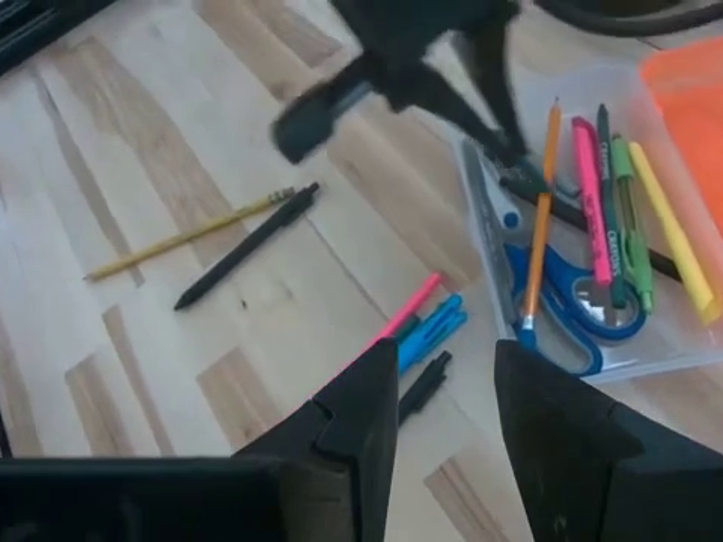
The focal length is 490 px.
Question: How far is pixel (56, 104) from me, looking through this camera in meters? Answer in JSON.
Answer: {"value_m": 0.540}

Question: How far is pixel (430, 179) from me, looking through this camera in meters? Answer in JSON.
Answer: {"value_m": 0.373}

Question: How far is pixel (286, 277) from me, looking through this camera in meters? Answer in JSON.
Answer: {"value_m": 0.370}

